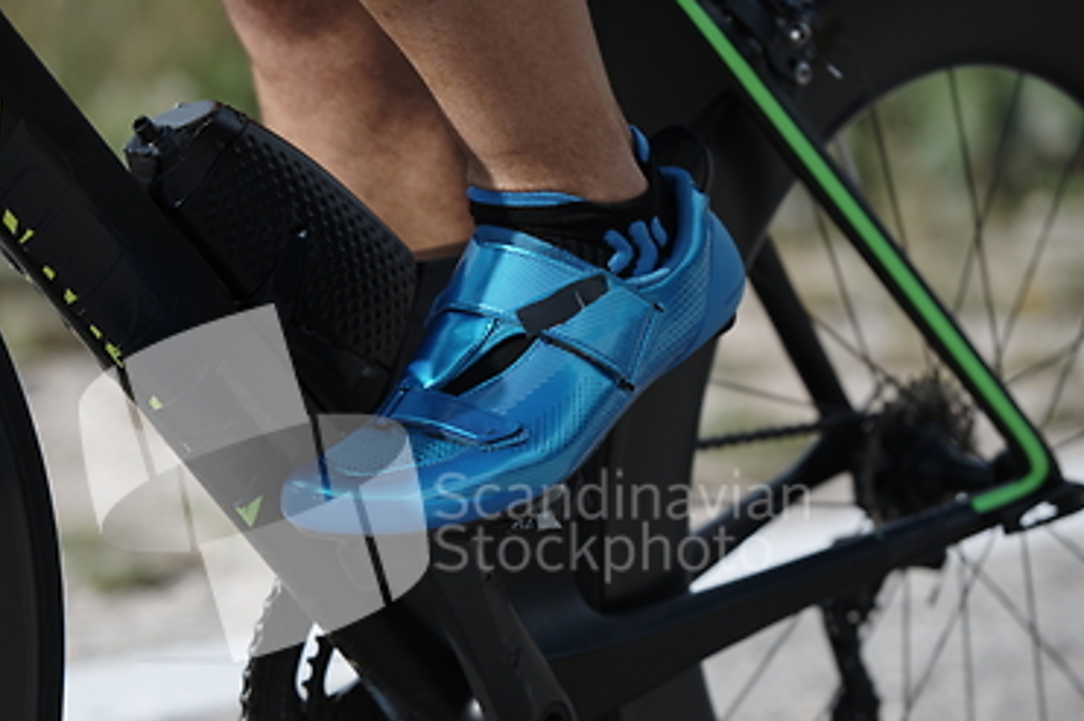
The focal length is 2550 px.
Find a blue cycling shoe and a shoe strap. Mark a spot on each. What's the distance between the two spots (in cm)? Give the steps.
Blue cycling shoe: at (542, 386), depth ≈ 129.0 cm
Shoe strap: at (451, 418), depth ≈ 128.0 cm
Gap in the image plane ≈ 4.9 cm
Depth gap = 129.0 - 128.0 = 1.0 cm
Distance = √(gap in the image plane² + depth gap²) = √(4.9² + 1.0²) = 5.0 cm
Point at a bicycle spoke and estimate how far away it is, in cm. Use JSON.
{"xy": [910, 704], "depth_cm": 182.0}
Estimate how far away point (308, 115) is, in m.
1.457
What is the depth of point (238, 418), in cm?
130.8
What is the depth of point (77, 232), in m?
1.256
